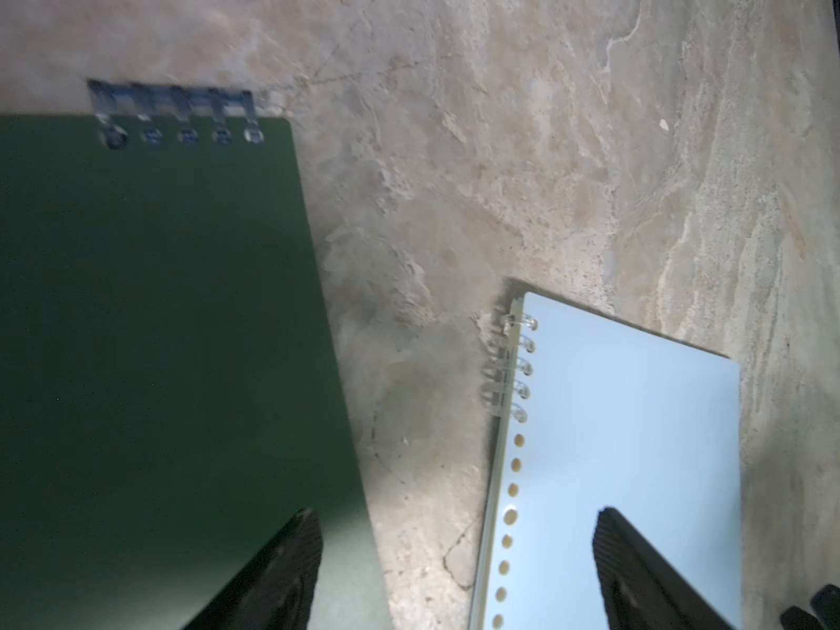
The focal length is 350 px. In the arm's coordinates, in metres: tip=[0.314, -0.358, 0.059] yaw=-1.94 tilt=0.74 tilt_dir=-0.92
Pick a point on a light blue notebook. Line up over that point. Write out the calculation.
Light blue notebook: at (621, 403)
Where the gripper would land: (405, 476)
Offset right in the image ≈ 0.117 m
Offset up in the image ≈ 0.022 m
Image right, in the arm's axes = (cos(yaw), sin(yaw)) = (cos(-1.94), sin(-1.94)) = (-0.361, -0.933)
Image up, in the arm's axes = (-sin(yaw), cos(yaw)) = (0.933, -0.361)
Move = offset right · image right + offset up · image up = 0.117 · (-0.361, -0.933) + 0.022 · (0.933, -0.361) = (-0.022, -0.117) m
Goal = tip + move = (0.314, -0.358) + (-0.022, -0.117) = (0.292, -0.475) m
Length of the move = √((-0.022)² + (-0.117)²) = 0.119 m
Lined up before moving (within 0.02 m)? 0.119 ≥ 0.02, so no
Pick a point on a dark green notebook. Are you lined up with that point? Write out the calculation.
Dark green notebook: at (153, 414)
Where the gripper would land: (405, 476)
Offset right in the image ≈ -0.079 m
Offset up in the image ≈ 0.025 m
Image right, in the arm's axes = (cos(yaw), sin(yaw)) = (cos(-1.94), sin(-1.94)) = (-0.361, -0.933)
Image up, in the arm's axes = (-sin(yaw), cos(yaw)) = (0.933, -0.361)
Move = offset right · image right + offset up · image up = -0.079 · (-0.361, -0.933) + 0.025 · (0.933, -0.361) = (0.052, 0.065) m
Goal = tip + move = (0.314, -0.358) + (0.052, 0.065) = (0.366, -0.293) m
Length of the move = √(0.052² + 0.065²) = 0.083 m
Lined up (within 0.02 m)? 0.083 ≥ 0.02, so no
